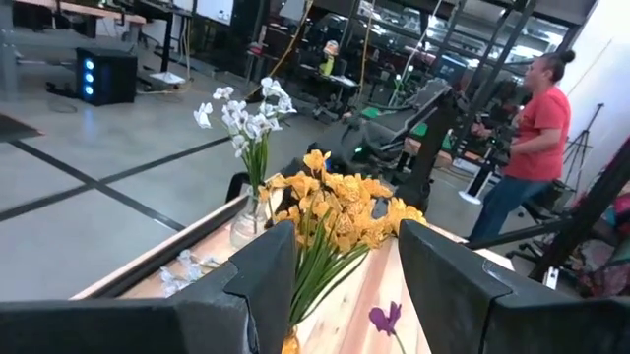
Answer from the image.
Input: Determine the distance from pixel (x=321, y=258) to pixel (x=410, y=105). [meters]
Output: 0.419
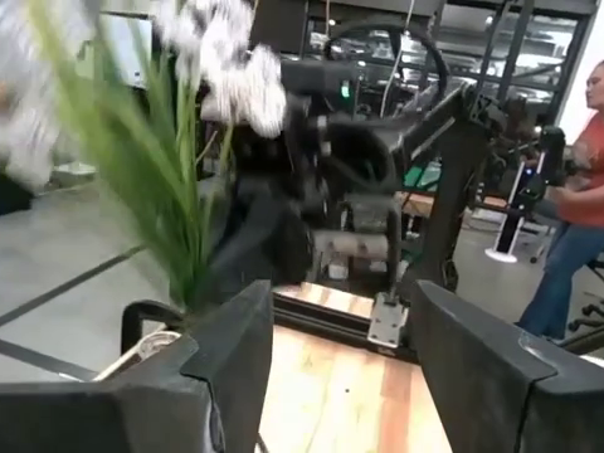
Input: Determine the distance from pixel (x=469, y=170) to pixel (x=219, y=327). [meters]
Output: 0.543
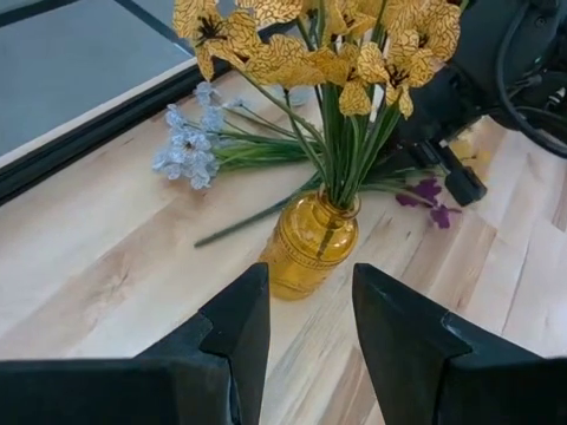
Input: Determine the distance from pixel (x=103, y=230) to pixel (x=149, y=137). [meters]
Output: 0.117
